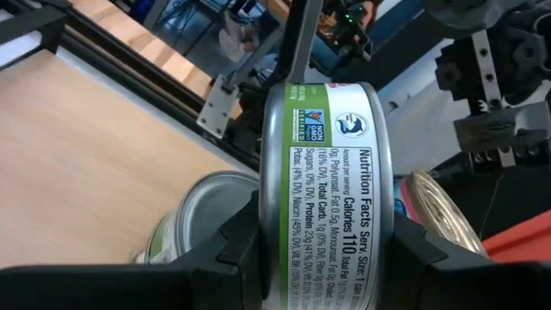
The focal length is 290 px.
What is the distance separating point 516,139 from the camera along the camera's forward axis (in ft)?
0.731

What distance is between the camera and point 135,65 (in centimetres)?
46.8

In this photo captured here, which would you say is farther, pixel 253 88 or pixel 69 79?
pixel 253 88

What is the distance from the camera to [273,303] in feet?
0.258

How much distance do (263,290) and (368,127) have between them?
52mm

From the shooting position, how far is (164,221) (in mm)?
141

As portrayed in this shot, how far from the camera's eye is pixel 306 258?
0.231 feet

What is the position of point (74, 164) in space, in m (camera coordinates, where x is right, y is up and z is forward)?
(-0.117, -0.006, 0.171)

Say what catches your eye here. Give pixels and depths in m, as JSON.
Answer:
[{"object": "silver-lidded tin", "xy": [201, 219], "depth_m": 0.128}]

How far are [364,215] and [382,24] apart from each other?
4.201 meters

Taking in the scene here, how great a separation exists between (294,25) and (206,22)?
2.086 metres

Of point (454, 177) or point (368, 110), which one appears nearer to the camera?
point (368, 110)

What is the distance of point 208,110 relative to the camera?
1.678ft

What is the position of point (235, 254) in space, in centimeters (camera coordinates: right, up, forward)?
(-0.9, -2.1, 6.2)

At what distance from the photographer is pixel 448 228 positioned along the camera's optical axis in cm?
18.3

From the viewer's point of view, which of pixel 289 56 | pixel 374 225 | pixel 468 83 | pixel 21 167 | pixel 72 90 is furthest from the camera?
pixel 289 56

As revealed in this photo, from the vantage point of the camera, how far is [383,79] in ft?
11.925

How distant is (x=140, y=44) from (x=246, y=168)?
296 mm
